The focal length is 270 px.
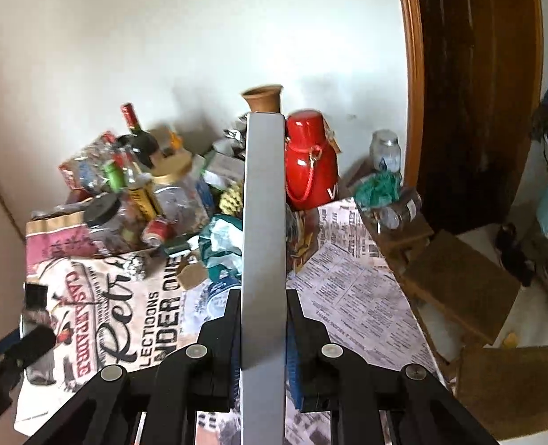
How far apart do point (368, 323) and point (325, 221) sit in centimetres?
19.5

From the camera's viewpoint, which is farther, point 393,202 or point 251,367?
point 393,202

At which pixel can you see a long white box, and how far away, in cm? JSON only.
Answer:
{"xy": [261, 274], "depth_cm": 9.1}

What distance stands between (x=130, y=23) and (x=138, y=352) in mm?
767

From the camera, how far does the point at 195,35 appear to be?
1.874 ft

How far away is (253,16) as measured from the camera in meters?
0.562

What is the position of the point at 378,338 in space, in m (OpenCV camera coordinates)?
(0.144, 0.155, 0.328)

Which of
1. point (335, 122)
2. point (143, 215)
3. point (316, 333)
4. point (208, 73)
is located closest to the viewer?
point (316, 333)

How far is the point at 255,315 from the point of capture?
3.42 inches

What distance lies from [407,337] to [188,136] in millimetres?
739

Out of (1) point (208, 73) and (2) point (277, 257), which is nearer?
(2) point (277, 257)

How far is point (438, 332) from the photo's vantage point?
0.894 m

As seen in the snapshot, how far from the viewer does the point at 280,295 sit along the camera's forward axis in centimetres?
9.0

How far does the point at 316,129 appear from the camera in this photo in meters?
0.450

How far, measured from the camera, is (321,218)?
478mm

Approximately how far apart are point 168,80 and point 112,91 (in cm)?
17.0

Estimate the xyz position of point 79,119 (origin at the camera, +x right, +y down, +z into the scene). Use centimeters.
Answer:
(-58.2, -32.1, 63.1)

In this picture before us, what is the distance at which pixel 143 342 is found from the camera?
1.253 ft
